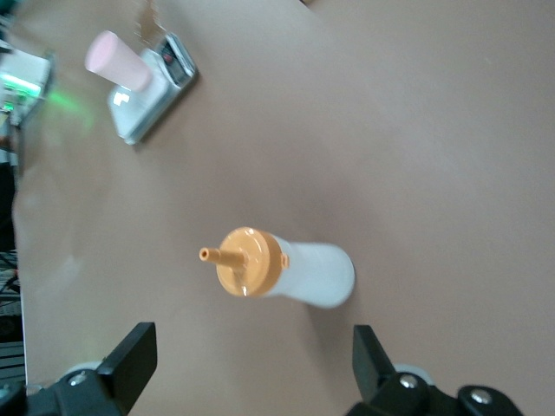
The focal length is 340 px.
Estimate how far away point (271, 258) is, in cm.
24.6
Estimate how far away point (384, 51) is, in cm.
41.5
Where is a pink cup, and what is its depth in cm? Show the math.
Pixel: (110, 58)
Endpoints: (111, 81), (128, 47)
Span in the image = √((128 − 111)² + (81 − 47)²) = 38 px
Actual span ≈ 6.7 cm
Distance from the camera = focal length × actual span ÷ span in the image = 340 × 6.7 ÷ 38 = 59.9 cm
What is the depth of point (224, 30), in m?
0.602
